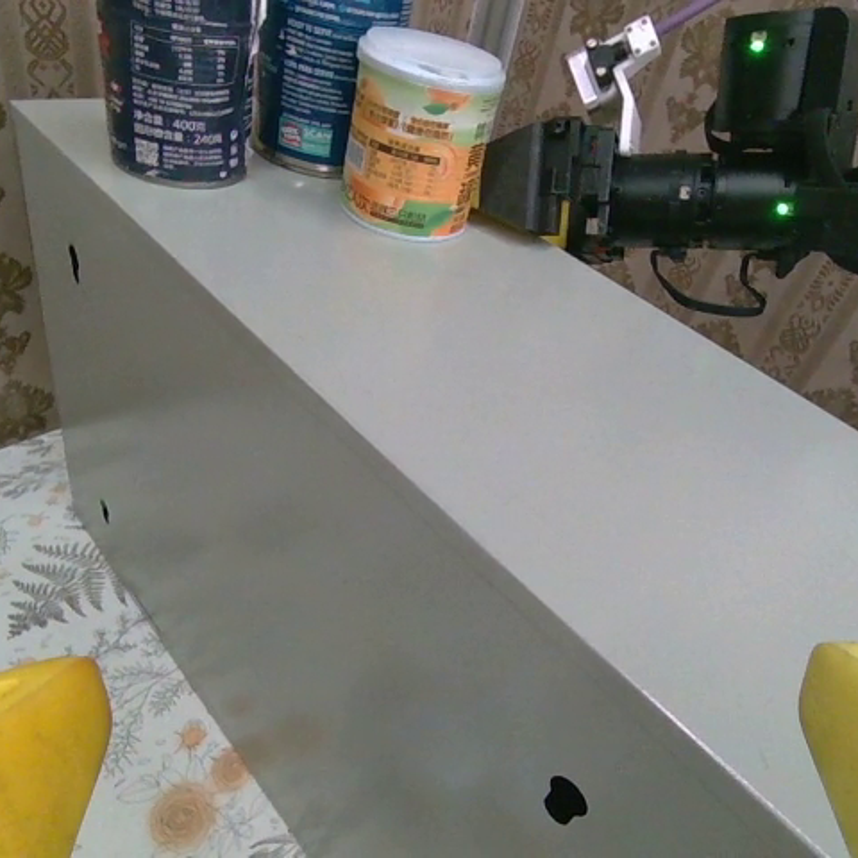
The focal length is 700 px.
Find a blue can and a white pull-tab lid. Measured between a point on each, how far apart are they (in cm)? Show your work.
Blue can: pixel (174, 54), depth ≈ 32.3 cm
White pull-tab lid: pixel (424, 58), depth ≈ 33.7 cm
Difference in the image plane ≈ 11.7 cm
Depth difference = 33.7 − 32.3 = 1.4 cm
Total distance = √(difference in the image plane² + depth difference²) = √(11.7² + 1.4²) = 11.8 cm
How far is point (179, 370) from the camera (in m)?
0.345
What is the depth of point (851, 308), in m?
0.677
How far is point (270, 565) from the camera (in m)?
0.339
